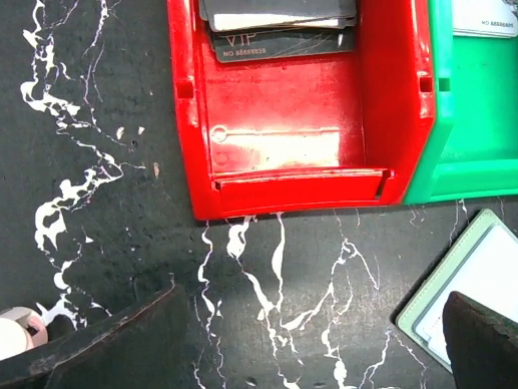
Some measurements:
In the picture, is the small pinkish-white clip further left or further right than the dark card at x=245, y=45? left
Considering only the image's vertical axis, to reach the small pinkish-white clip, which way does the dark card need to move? down
